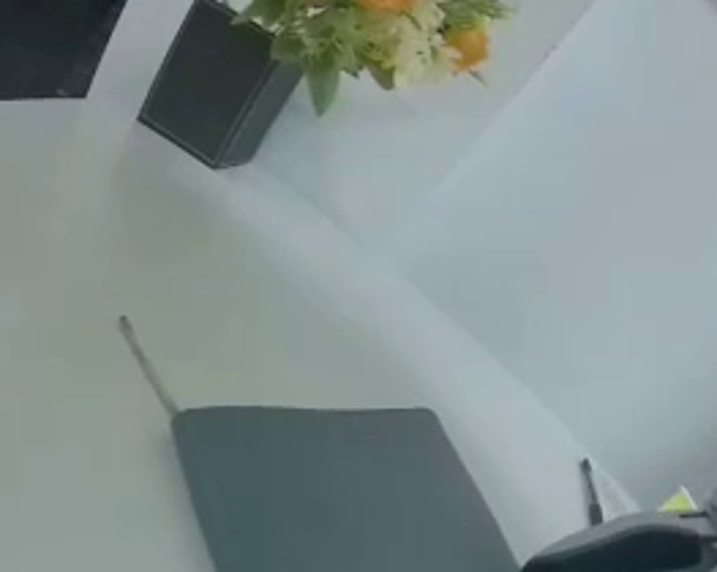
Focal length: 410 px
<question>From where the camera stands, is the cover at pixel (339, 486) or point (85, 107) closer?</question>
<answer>the cover at pixel (339, 486)</answer>
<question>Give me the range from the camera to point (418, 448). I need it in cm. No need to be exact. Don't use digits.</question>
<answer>twenty centimetres</answer>
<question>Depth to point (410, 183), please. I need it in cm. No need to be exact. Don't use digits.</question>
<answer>forty-three centimetres</answer>
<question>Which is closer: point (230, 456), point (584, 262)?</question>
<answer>point (230, 456)</answer>
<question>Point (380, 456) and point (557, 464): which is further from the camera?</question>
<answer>point (557, 464)</answer>
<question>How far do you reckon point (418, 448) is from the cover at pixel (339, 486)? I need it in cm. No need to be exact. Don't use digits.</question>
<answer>seven centimetres</answer>
